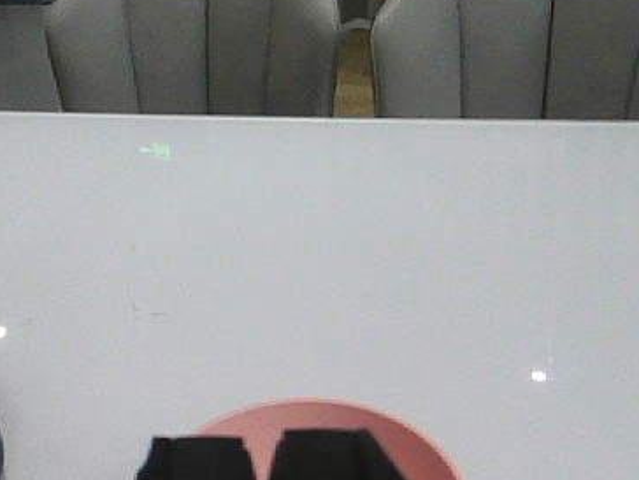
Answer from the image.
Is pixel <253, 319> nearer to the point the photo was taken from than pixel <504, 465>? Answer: nope
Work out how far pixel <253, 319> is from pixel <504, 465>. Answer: 200 mm
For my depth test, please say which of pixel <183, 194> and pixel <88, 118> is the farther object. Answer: pixel <88, 118>
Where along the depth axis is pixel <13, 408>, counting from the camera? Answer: 501 mm
